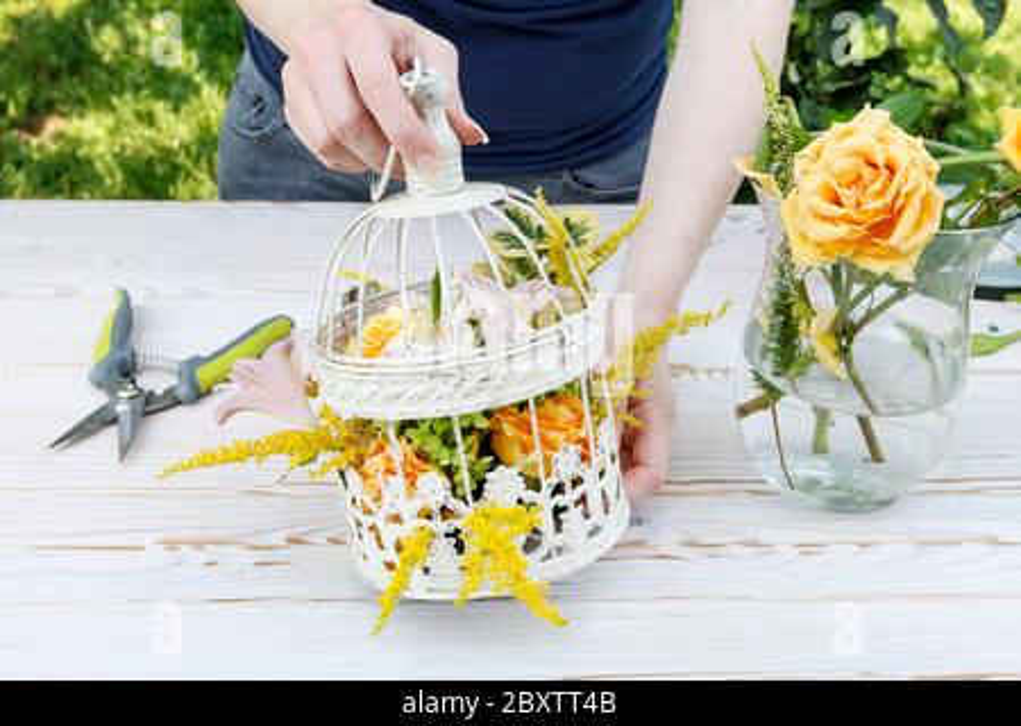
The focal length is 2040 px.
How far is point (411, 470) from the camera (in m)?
1.090
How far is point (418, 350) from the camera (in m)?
1.080
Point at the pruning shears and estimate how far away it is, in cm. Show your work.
Position in the image: (150, 402)
Opposite edges: (51, 445), (293, 323)
Span in pixels = sqrt((293 - 51)**2 + (445 - 323)**2) = 271 px
True span ~ 17.9 cm
Distance = focal length * true span / span in pixels = 2040 * 17.9 / 271 = 134.7 cm
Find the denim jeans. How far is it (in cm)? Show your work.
Position in the image: (309, 180)
Opposite edges: (223, 144), (636, 189)
Span in pixels = sqrt((636 - 223)**2 + (189 - 144)**2) = 415 px
True span ~ 34.9 cm
Distance = focal length * true span / span in pixels = 2040 * 34.9 / 415 = 171.6 cm
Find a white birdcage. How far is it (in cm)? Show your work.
Position in the image: (468, 375)
Opposite edges: (404, 76), (532, 575)
Span in pixels = sqrt((532 - 404)**2 + (575 - 76)**2) = 515 px
True span ~ 27.6 cm
Distance = focal length * true span / span in pixels = 2040 * 27.6 / 515 = 109.3 cm
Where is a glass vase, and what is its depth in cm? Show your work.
Position in the image: (861, 380)
Opposite edges: (783, 491), (947, 232)
Span in pixels = sqrt((947 - 783)**2 + (491 - 232)**2) = 307 px
True span ~ 17.4 cm
Distance = focal length * true span / span in pixels = 2040 * 17.4 / 307 = 115.6 cm
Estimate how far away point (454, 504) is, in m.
1.089
